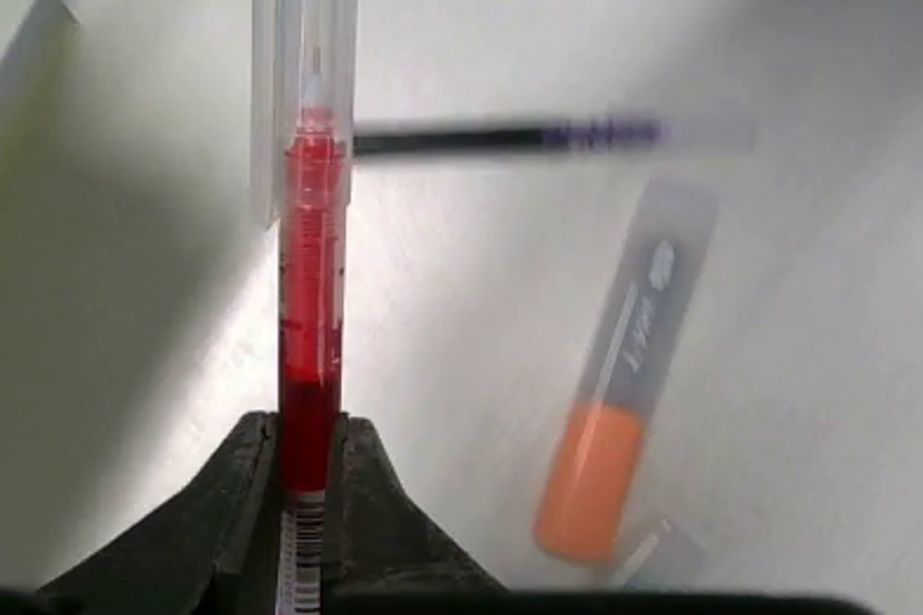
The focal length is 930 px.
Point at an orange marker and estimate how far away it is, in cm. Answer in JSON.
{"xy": [599, 453], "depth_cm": 27.1}
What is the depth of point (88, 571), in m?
0.085
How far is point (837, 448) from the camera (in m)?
0.280
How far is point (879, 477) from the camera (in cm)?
27.8
